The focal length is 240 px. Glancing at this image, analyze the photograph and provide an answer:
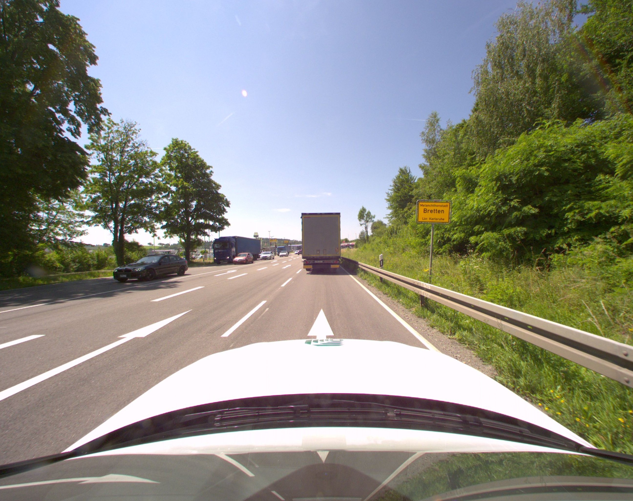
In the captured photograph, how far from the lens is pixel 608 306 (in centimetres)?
417

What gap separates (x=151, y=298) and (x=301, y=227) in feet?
29.7

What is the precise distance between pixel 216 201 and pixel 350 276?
28.4 m

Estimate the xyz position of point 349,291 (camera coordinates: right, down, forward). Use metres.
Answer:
(1.05, 1.56, 8.77)

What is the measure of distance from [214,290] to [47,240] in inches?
841

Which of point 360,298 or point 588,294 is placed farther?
point 360,298

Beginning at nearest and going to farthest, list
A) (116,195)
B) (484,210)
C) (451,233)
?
(484,210) → (451,233) → (116,195)

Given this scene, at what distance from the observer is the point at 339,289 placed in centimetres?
934

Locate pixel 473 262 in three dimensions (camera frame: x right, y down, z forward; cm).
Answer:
(497, 44, 770)

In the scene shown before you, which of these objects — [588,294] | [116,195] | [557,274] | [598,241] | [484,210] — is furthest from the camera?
[116,195]

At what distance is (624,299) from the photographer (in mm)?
4396

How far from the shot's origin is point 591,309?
427 cm

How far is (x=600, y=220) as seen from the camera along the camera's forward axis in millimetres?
6664

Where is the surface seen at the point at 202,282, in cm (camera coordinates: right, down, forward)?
(-605, 170, 1210)

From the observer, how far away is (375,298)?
7.49 m

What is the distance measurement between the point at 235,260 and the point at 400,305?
32.2 metres

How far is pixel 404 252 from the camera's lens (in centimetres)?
1918

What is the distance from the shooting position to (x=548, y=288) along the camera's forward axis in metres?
5.50

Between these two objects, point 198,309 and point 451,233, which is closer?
point 198,309

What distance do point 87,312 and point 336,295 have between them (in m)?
6.95

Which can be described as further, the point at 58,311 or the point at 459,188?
the point at 459,188

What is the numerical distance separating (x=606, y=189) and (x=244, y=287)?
11855 millimetres

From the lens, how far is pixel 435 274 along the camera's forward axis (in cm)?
1089
